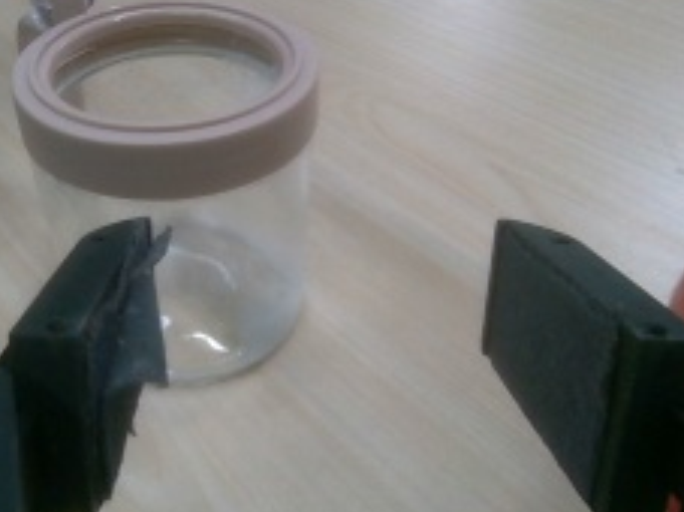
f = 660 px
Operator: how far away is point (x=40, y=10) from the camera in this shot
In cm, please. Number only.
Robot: 17.9
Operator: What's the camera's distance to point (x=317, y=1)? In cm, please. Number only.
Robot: 42.1
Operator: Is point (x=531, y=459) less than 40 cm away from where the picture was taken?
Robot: yes
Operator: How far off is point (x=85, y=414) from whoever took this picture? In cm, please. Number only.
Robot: 6.8
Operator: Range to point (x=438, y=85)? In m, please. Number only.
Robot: 0.353
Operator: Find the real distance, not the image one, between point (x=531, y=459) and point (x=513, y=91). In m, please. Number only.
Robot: 0.214
